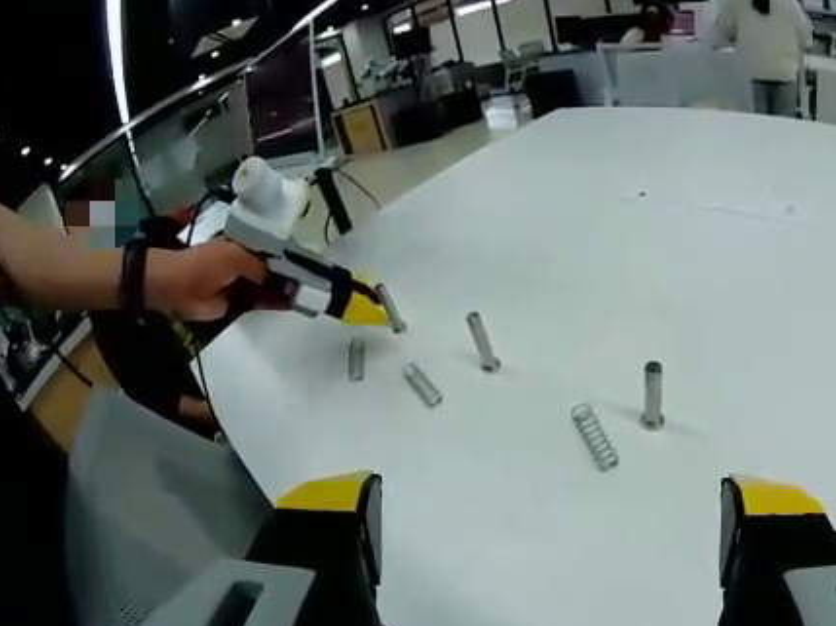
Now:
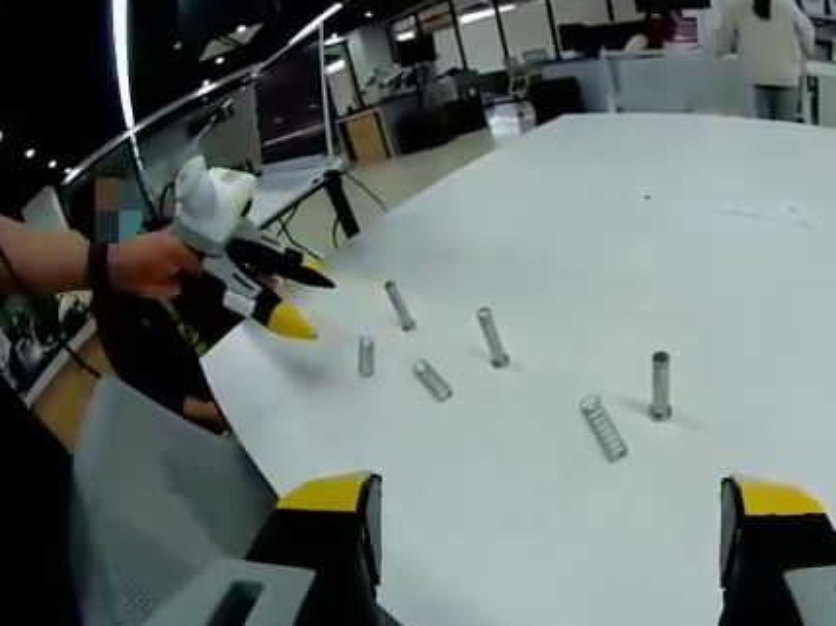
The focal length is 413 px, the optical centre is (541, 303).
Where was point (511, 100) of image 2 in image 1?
[507, 92]
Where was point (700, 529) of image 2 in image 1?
[691, 541]
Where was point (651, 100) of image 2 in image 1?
[648, 94]
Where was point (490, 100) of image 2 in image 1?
[486, 92]
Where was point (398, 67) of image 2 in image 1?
[394, 59]
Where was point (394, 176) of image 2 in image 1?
[389, 170]
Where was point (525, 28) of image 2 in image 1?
[521, 20]
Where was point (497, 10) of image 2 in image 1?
[494, 2]
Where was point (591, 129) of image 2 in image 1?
[587, 124]
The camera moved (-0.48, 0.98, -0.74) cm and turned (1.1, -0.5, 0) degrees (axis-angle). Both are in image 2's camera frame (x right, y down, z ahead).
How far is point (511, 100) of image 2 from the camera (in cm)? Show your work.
In image 1: (507, 92)
Lens distortion: too large to triangulate
Depth by eye ≈ 504.2 cm
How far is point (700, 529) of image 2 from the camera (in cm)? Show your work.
In image 1: (691, 541)
Lens distortion: too large to triangulate
Depth by eye ≈ 20.9 cm
